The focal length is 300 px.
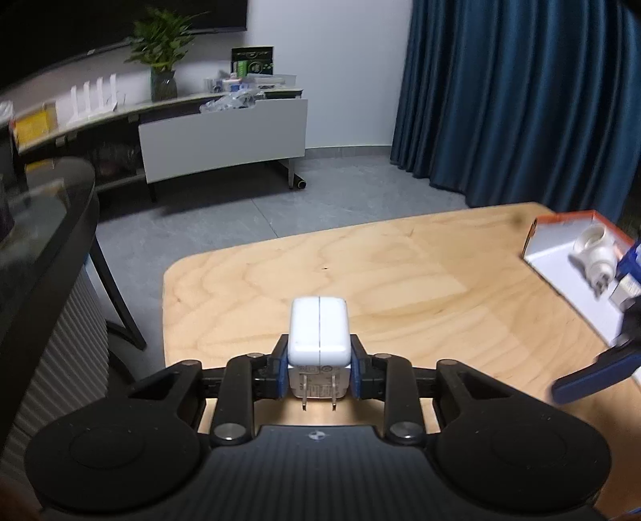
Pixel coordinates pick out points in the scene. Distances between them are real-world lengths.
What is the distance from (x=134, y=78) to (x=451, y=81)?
1.516 m

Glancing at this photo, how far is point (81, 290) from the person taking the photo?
29.2cm

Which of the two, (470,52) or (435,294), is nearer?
(435,294)

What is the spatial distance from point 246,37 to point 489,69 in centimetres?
116.9

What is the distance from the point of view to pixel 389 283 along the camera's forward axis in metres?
0.230

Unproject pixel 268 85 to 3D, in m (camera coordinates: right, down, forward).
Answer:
(-0.213, -0.815, 1.093)

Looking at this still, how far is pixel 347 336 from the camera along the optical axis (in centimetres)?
13.0

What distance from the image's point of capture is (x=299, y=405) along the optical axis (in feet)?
0.481

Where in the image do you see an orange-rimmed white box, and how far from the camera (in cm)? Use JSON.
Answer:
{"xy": [561, 257], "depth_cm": 28.0}

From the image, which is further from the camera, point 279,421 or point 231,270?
point 231,270

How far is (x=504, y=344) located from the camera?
0.608 ft

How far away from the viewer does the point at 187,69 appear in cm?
106.5

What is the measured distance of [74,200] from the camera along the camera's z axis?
0.203 m

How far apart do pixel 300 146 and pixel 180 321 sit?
1057mm

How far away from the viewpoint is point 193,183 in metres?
1.328

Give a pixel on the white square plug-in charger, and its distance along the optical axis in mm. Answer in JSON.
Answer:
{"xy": [319, 333], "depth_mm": 130}

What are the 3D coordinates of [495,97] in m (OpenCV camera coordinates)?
(0.810, -0.806, 1.014)

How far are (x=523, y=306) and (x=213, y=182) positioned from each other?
4.618 ft

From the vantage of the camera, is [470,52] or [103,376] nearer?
[103,376]

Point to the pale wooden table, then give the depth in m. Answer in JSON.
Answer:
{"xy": [401, 273], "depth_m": 0.243}

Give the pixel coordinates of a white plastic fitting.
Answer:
[593,257]
